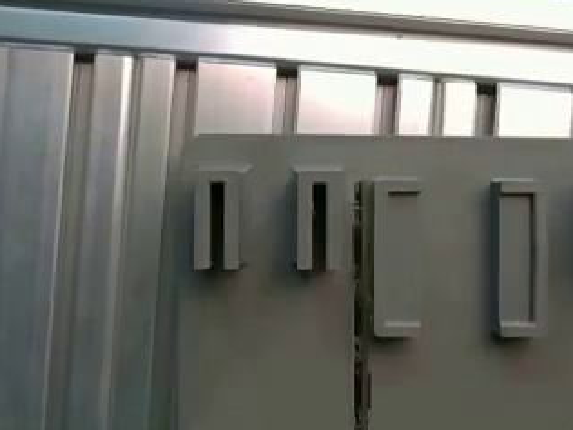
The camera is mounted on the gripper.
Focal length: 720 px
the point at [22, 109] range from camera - 28.0 cm
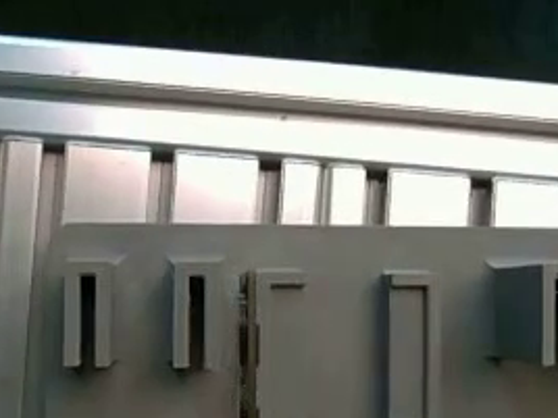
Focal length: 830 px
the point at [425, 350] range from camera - 29.1 cm
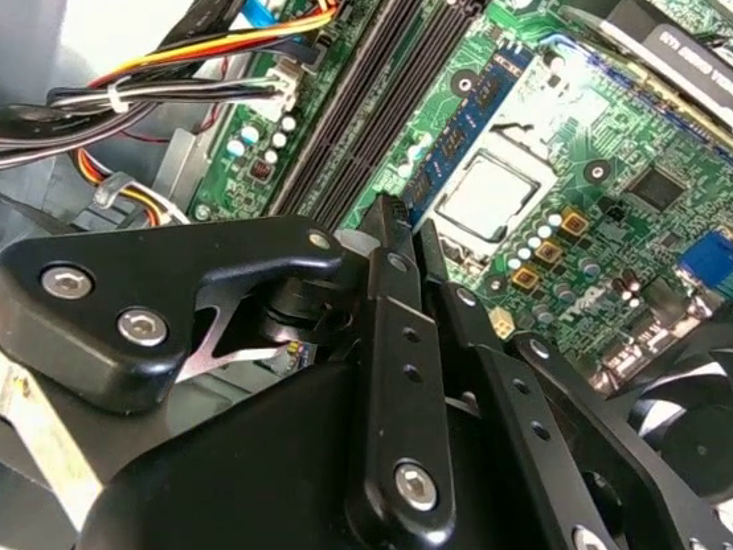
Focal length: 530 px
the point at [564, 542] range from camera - 6.6 cm
